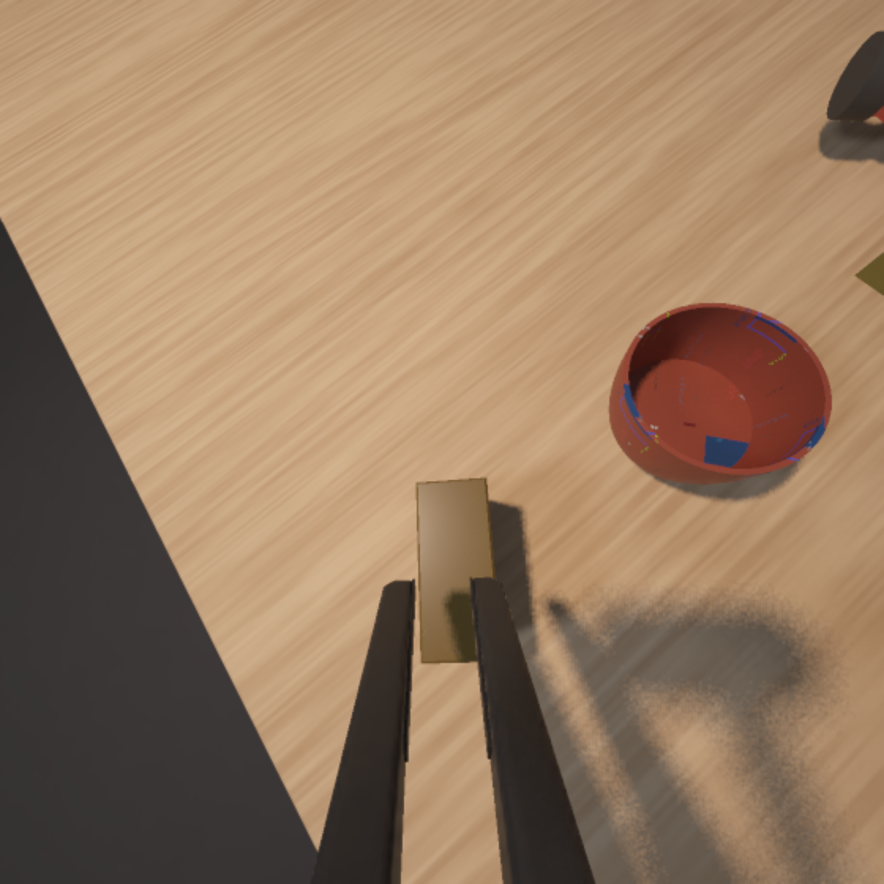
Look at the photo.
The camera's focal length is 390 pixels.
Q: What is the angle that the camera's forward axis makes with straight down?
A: 20°
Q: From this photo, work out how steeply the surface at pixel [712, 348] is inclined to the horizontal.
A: 80°
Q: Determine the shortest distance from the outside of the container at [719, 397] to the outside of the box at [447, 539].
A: 57mm
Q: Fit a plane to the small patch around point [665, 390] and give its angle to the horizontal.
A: 0°
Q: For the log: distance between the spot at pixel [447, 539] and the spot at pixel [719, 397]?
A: 136mm
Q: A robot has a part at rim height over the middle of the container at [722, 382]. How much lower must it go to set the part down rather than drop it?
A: 32mm
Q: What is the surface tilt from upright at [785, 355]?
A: 2°
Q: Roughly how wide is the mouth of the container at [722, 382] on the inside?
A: 63mm
